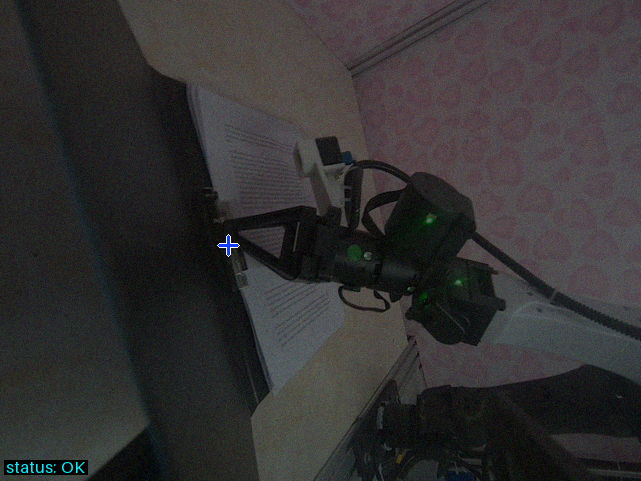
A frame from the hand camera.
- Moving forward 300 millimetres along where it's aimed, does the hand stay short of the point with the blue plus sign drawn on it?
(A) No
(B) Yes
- (A) No
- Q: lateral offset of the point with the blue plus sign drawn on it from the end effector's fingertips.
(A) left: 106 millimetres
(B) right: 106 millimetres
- (A) left: 106 millimetres
